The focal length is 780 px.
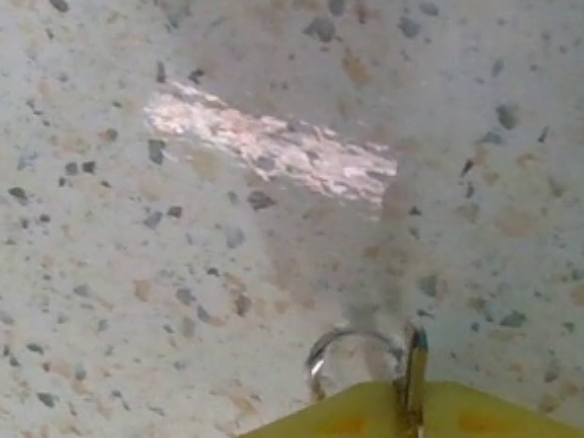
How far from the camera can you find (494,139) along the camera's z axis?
0.268 feet

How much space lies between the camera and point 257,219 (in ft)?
0.33

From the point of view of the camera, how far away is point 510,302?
8.9cm

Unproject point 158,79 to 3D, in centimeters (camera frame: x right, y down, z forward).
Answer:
(-1.6, -1.7, 9.7)

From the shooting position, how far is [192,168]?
100 millimetres

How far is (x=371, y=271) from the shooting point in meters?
0.10

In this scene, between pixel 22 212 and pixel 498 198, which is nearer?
pixel 498 198

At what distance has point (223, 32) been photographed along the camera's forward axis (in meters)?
0.09

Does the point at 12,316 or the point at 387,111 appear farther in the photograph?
the point at 12,316

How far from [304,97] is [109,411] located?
0.06 m

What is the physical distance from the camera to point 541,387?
0.09 metres

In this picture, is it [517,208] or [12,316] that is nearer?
[517,208]

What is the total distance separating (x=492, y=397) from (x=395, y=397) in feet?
0.04

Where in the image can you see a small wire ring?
(352, 350)

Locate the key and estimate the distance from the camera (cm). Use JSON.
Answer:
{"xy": [417, 364], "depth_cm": 9.3}

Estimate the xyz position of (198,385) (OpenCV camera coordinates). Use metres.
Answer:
(-0.013, 0.023, 0.115)

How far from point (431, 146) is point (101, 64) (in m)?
0.04

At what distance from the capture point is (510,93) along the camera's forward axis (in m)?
0.08
